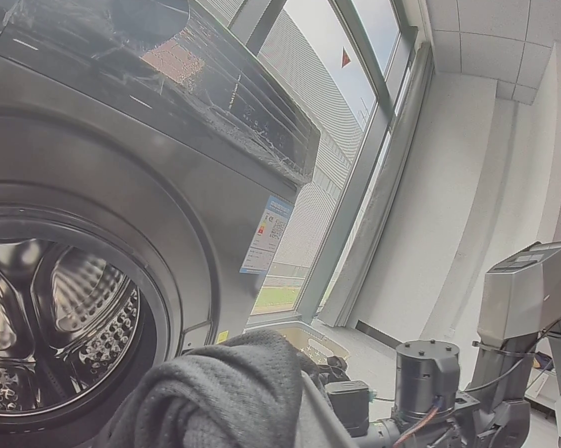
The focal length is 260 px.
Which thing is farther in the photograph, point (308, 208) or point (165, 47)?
point (308, 208)

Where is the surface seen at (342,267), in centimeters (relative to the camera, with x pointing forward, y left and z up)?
(213.5, -52.3, -36.8)

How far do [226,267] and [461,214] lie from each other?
2.453 meters

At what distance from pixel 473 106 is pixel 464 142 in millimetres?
450

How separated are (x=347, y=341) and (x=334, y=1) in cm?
235.1

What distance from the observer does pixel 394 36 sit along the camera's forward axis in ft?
6.448

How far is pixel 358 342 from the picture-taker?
200.7 centimetres

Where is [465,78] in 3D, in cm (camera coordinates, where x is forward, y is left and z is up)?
(221.0, -197.5, 155.8)

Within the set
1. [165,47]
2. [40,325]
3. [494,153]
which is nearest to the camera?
[165,47]

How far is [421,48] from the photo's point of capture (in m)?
2.133

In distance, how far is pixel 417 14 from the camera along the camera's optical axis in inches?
72.29

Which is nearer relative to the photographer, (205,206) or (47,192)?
(47,192)

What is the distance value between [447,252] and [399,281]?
504 millimetres

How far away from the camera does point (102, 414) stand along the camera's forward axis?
25.6cm

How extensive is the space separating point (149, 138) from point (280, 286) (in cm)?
169.1

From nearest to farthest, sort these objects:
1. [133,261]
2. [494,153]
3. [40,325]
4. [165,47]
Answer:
[165,47] → [133,261] → [40,325] → [494,153]

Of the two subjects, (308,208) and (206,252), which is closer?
(206,252)

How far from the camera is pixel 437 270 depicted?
2.094m

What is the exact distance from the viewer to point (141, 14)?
0.143 m

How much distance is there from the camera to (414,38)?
204.0 cm

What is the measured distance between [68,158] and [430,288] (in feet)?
8.295

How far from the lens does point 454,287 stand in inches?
82.17

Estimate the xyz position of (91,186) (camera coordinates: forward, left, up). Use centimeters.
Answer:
(17.5, 14.9, 3.1)
